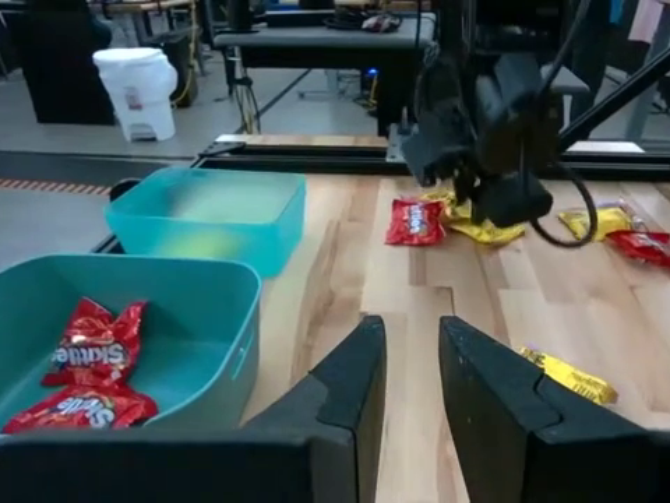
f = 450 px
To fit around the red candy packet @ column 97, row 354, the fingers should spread 59 mm.
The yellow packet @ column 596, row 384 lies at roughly 314 mm from the camera.
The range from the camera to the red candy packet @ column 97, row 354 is 336 mm.
